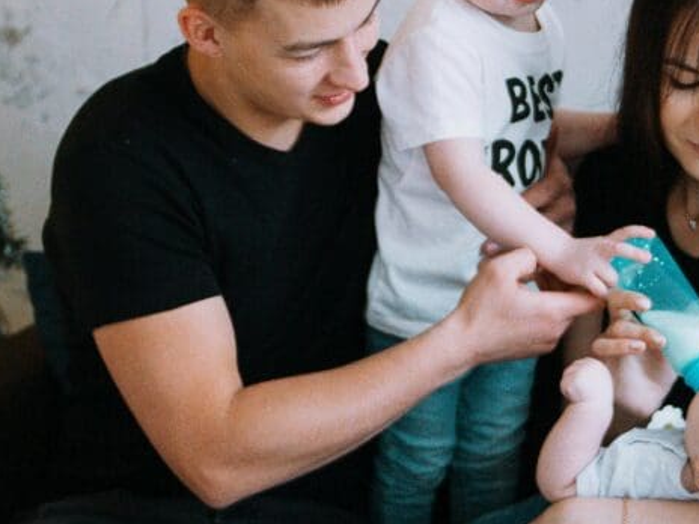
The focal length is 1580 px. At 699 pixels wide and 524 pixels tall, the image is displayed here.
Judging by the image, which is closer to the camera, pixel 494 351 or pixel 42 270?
pixel 494 351

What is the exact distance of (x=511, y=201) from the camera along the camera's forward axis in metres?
1.73

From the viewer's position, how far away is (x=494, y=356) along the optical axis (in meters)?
1.71

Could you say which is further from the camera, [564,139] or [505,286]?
[564,139]

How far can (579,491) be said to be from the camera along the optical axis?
170 centimetres

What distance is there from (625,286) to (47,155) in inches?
55.8

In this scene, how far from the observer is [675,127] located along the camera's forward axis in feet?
5.82

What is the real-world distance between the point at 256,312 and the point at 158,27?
0.96m

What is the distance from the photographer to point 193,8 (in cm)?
175

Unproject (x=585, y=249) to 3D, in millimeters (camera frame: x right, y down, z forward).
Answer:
(256, -14, 1709)

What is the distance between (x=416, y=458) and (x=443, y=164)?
0.39m

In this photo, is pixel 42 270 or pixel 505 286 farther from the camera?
pixel 42 270

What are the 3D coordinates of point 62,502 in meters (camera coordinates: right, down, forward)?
(-0.34, 0.29, 1.91)

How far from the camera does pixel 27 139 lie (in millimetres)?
2839

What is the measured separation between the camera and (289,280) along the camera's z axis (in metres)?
1.88

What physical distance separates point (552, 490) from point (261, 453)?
32cm

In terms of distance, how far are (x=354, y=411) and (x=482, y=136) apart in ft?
1.15

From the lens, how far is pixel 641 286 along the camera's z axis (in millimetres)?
1706

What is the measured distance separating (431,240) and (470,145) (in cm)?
17

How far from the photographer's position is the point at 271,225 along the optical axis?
1.85 m

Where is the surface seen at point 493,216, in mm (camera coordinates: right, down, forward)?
(158, -50, 1725)
